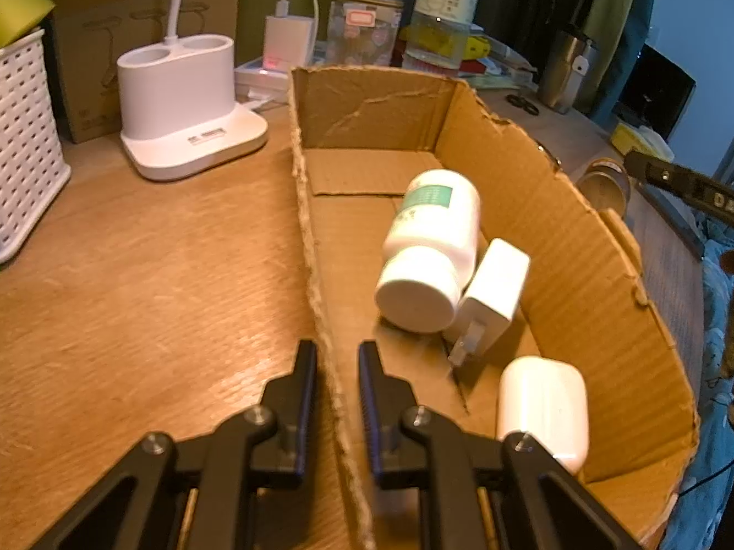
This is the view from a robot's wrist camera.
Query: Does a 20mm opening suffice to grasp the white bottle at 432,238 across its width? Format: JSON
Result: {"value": false}
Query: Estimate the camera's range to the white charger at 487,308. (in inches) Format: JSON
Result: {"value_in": 4.7}
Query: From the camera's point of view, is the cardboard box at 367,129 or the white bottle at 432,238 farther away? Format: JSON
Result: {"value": "cardboard box"}
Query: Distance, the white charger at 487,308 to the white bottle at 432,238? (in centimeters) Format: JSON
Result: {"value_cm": 3.6}
